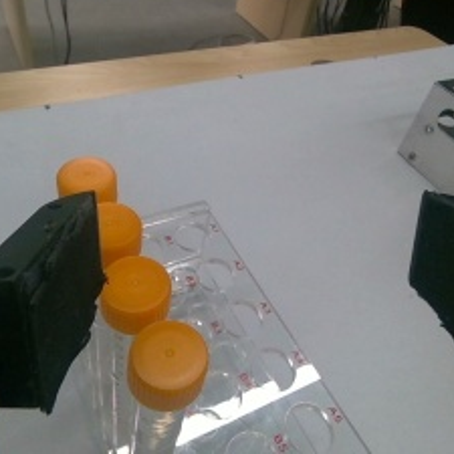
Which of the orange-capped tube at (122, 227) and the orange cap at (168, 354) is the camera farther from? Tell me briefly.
The orange-capped tube, I'd say.

